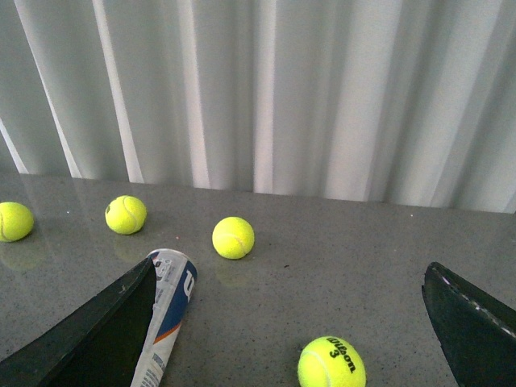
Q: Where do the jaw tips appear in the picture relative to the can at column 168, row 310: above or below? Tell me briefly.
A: The jaw tips appear above the can at column 168, row 310 in the picture.
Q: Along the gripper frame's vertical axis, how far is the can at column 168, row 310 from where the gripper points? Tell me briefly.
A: Nudge it 225 millimetres down.
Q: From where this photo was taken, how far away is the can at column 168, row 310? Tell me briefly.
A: Approximately 366 millimetres.
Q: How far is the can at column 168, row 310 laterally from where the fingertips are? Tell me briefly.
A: Close to 112 millimetres left.
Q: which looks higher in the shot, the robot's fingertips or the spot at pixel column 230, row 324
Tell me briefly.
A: The robot's fingertips are higher in the shot.
